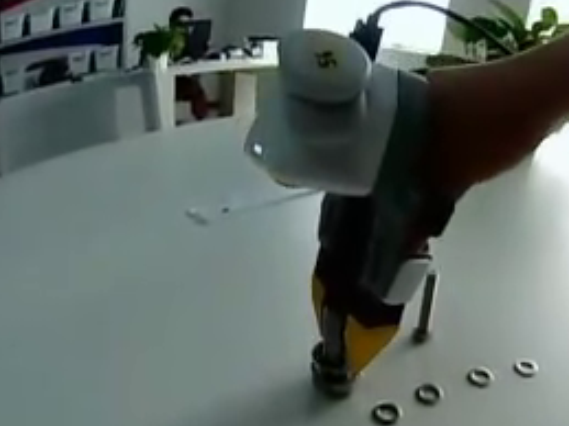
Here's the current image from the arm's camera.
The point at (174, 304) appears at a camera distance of 41.8 centimetres.
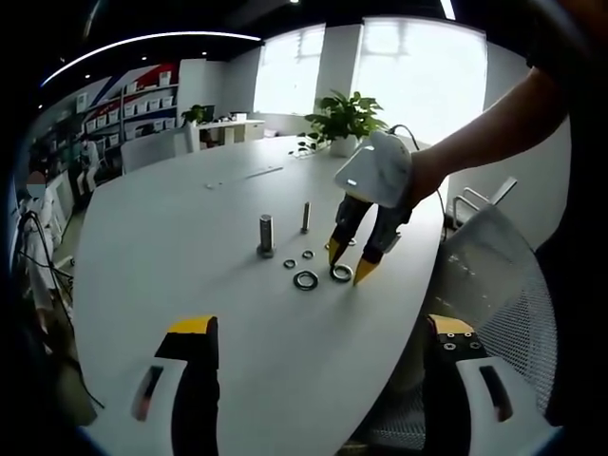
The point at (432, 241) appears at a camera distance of 41.6 centimetres.
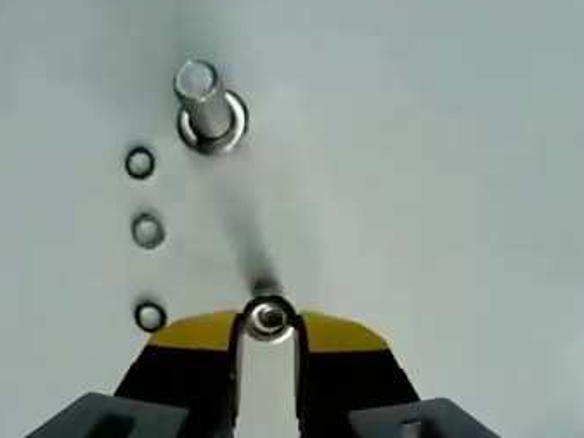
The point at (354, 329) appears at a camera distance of 9.9 centimetres.
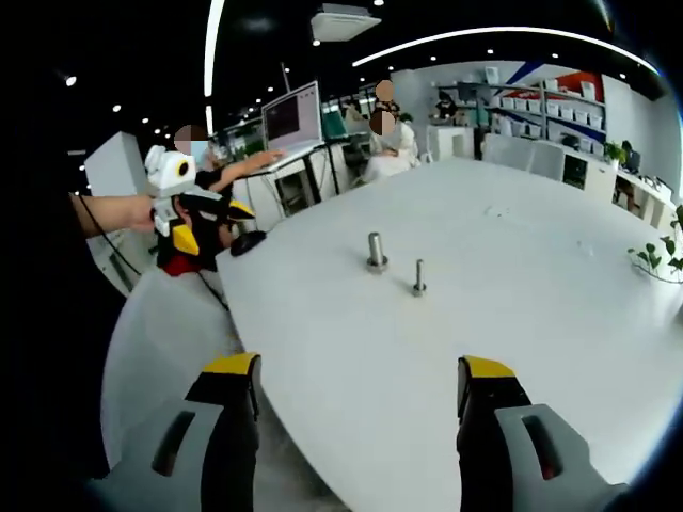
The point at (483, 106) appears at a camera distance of 276.2 centimetres.
